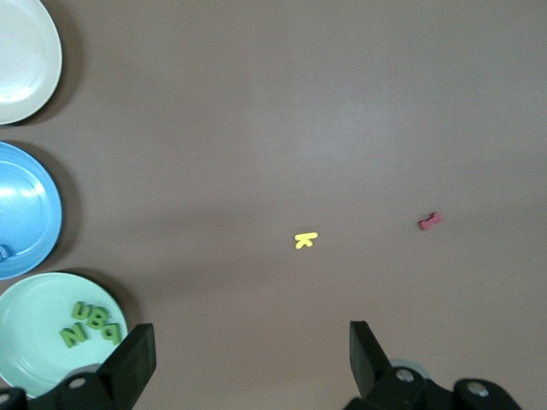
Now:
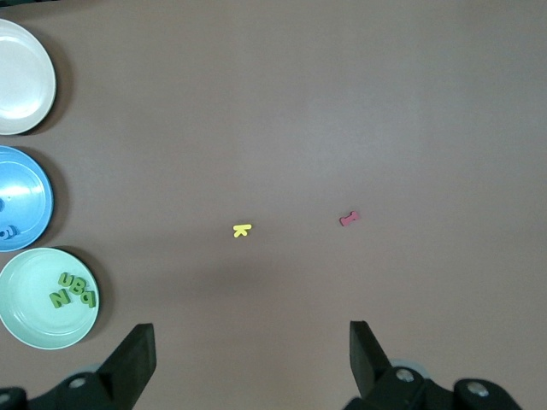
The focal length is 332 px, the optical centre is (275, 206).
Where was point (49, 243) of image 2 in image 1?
[57, 266]
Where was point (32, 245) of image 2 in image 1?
[35, 270]
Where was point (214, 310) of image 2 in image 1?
[270, 337]
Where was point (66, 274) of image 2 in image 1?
[81, 304]
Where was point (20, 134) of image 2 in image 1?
[14, 124]
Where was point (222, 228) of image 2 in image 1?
[281, 238]
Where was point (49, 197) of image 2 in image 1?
[56, 207]
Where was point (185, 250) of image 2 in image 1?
[235, 267]
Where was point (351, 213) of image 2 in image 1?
[433, 214]
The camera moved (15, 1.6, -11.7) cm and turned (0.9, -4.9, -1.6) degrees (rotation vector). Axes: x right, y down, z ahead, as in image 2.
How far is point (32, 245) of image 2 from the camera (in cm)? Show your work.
In image 1: (35, 270)
Lens distortion: small
With the camera's turn undone = (35, 270) rotated by (-0.9, 4.9, 1.6) degrees = (74, 266)
Shift in x = 74 - 32 = 42 px
Pixels from centre = 74 - 275 = -201 px
Depth = (focal length × move right - pixels from centre × move ahead) / shift = (332 × 15 - (-201) × (-11.7)) / 42 = (4980 - 2351.7) / 42 = 2628.3 / 42 = 62.6 cm
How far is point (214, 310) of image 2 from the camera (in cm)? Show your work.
In image 1: (270, 337)
Lens distortion: small
With the camera's turn undone = (270, 337) rotated by (-0.9, 4.9, 1.6) degrees = (295, 344)
Shift in x = 295 - 214 = 81 px
Pixels from centre = 295 - 275 = 20 px
Depth = (focal length × move right - pixels from centre × move ahead) / shift = (332 × 15 - 20 × (-11.7)) / 81 = (4980 - (-234)) / 81 = 5214 / 81 = 64.4 cm
